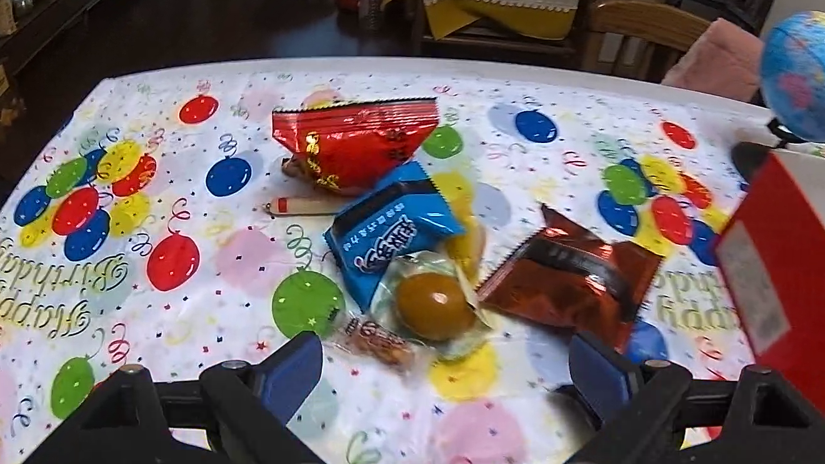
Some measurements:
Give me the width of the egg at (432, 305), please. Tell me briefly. It measures about 37 millimetres.
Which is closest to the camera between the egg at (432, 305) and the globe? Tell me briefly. Looks like the egg.
